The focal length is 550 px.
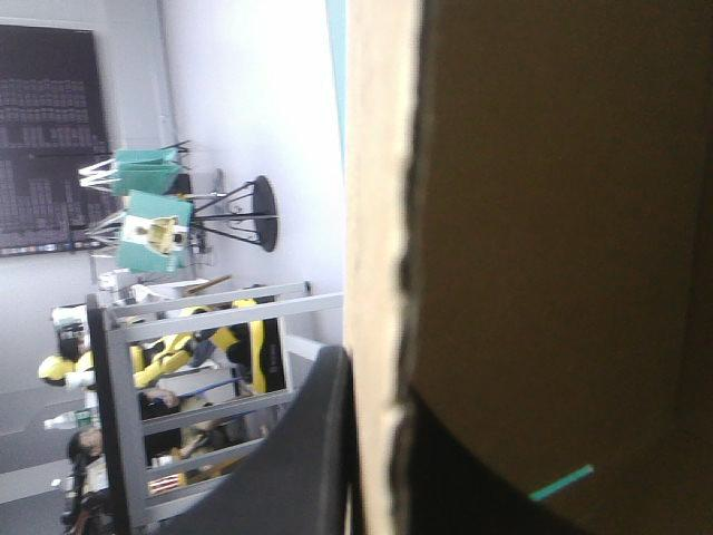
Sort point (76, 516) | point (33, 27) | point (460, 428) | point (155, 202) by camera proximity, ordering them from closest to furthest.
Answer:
point (460, 428) → point (76, 516) → point (155, 202) → point (33, 27)

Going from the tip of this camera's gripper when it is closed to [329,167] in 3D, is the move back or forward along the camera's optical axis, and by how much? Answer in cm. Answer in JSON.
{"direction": "forward", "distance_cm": 263.3}

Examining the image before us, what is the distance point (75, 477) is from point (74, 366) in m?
0.924

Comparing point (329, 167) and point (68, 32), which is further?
point (68, 32)

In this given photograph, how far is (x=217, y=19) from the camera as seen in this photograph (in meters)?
4.065

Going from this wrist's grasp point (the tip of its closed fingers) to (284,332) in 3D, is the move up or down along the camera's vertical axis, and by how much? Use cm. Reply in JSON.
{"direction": "down", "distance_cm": 48.8}

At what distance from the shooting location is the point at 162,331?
1700 millimetres

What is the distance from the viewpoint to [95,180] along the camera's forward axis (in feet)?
10.392

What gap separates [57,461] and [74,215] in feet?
7.800

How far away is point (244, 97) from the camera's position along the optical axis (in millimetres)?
3750

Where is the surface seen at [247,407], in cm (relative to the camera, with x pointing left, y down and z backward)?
(51.9, 83.5, -275.4)

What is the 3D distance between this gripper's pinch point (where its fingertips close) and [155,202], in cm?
318.9

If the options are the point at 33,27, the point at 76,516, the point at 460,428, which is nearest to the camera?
the point at 460,428

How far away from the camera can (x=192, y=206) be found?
3.171 metres

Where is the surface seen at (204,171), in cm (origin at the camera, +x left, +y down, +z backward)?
(130.7, -61.1, -488.9)

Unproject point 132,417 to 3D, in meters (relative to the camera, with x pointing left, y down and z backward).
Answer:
(0.699, 0.565, -1.765)

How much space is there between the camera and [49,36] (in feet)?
16.796

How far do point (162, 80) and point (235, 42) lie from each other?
2111mm

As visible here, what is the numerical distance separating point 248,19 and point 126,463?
2.750 metres

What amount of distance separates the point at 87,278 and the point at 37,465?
182.9 cm

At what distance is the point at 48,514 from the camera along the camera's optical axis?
4.804 metres

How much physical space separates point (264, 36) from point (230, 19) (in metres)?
0.692

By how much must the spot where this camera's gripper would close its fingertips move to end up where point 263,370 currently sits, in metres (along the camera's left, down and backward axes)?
(0.559, 0.792, -3.352)

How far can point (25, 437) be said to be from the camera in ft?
17.172

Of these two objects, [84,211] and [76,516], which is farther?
[84,211]

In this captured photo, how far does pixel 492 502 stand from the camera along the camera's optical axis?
0.064m
